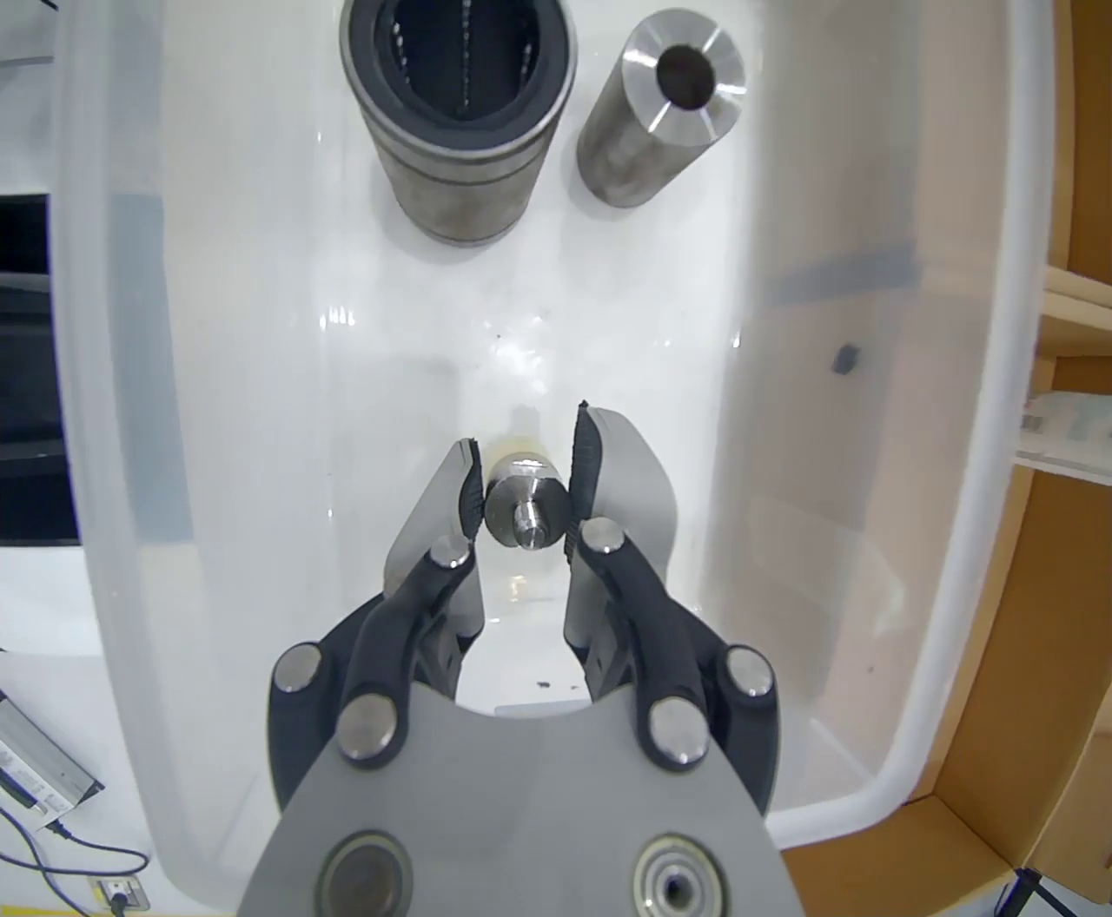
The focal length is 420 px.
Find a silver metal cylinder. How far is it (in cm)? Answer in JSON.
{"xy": [461, 90], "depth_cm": 11.4}
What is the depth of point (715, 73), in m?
0.109
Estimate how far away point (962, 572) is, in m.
0.099
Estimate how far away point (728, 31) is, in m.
0.154
